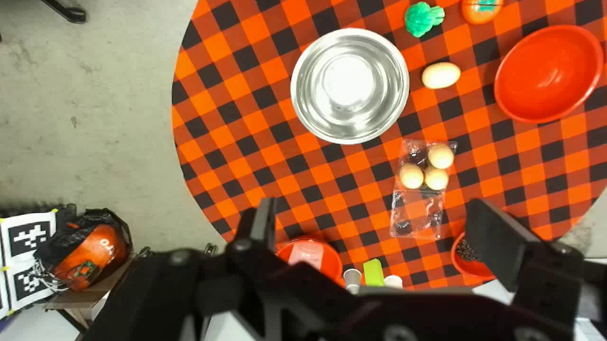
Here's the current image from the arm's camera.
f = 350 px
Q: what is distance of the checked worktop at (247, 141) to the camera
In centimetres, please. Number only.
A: 74.1
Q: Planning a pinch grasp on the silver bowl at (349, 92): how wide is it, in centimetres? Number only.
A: 20.3
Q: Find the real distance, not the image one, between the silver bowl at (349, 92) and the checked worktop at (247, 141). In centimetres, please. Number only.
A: 24.1
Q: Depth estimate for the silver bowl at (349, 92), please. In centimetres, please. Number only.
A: 65.1
